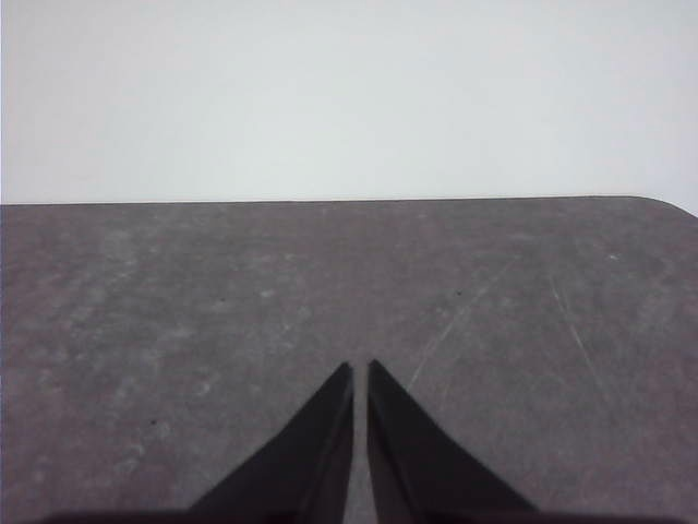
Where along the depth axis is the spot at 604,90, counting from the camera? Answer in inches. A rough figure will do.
27 in
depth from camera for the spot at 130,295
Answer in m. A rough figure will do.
0.47 m
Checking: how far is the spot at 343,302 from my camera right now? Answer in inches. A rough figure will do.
18 in
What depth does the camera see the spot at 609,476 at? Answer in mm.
289 mm
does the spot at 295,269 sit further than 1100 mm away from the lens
no
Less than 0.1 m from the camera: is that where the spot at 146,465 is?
no
